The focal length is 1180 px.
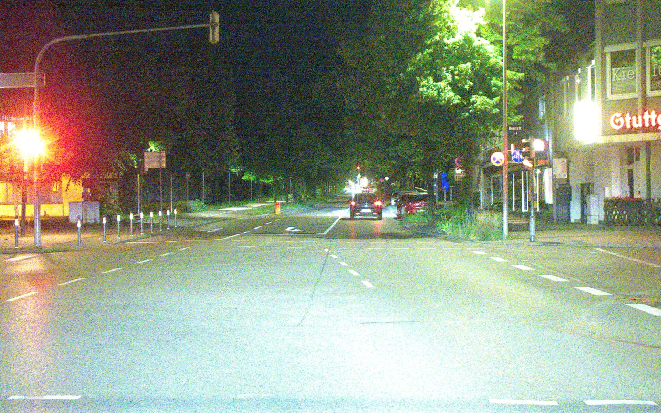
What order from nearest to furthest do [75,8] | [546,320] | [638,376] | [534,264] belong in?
[638,376] < [546,320] < [534,264] < [75,8]

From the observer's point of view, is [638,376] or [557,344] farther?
[557,344]

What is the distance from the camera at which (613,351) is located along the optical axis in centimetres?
1140

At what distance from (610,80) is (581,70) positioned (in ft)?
24.8

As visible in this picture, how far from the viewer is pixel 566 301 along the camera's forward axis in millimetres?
16650

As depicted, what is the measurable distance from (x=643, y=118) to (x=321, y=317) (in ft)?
90.9

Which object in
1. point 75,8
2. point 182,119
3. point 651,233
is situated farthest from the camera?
point 182,119

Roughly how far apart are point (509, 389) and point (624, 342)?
335 cm

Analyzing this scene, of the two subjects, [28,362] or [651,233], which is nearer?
[28,362]

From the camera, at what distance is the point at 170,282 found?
63.8ft

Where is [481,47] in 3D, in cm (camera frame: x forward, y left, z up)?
(3848, -498, 501)

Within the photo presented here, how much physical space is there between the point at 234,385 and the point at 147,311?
5.66 metres

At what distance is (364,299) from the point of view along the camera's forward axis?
54.8 ft

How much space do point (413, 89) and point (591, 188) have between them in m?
12.3

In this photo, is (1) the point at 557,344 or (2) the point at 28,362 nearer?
(2) the point at 28,362

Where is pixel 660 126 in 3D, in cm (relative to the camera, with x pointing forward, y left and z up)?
(3888, -1094, 250)

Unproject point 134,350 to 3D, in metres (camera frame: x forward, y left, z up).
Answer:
(11.13, 1.83, -1.39)

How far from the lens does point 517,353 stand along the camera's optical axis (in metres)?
11.2

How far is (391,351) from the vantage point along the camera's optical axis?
11109 millimetres

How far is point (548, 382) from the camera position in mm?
9535

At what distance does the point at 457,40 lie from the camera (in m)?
38.2

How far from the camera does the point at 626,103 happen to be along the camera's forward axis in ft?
132

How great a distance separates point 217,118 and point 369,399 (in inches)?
2433
